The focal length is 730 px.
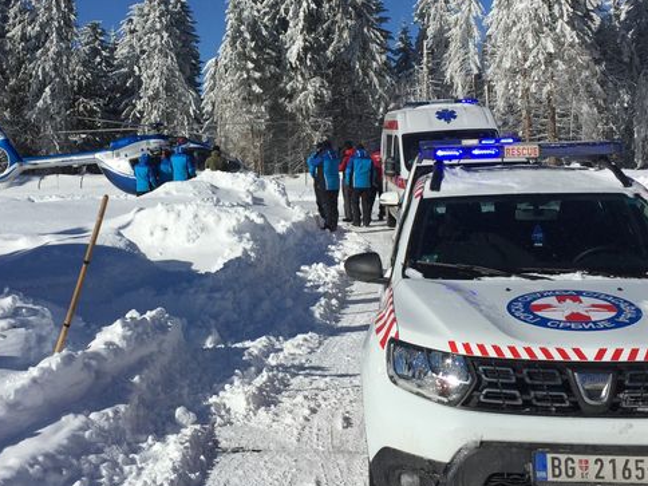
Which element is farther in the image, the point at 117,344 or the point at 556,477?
the point at 117,344

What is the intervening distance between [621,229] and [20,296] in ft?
18.7

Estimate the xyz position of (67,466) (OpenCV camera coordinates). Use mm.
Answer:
(-1468, 1284, 4293)

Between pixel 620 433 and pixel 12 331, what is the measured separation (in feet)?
17.0

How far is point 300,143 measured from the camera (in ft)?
145

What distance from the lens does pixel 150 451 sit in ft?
15.4

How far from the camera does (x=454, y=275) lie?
3.94m

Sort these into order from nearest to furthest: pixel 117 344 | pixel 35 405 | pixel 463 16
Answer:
pixel 35 405 → pixel 117 344 → pixel 463 16

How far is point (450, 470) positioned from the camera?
2894 millimetres

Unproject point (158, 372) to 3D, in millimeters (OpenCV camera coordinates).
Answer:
(-1349, 1063, 6075)

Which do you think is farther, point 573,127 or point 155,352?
point 573,127

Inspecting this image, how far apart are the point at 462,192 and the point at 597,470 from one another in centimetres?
217

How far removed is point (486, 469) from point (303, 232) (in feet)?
39.9

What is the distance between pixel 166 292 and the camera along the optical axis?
9.02 meters

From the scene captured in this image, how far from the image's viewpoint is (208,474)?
14.7ft

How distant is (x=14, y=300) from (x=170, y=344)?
5.50 feet

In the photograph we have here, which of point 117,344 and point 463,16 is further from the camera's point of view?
point 463,16

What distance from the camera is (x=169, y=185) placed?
18.3 meters

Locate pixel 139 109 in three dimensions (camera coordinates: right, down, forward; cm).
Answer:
(-1175, -857, 4762)

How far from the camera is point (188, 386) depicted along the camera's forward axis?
606 cm

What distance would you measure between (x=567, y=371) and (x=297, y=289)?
23.8ft

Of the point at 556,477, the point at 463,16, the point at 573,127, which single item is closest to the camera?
the point at 556,477

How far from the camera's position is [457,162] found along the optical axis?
6115 millimetres
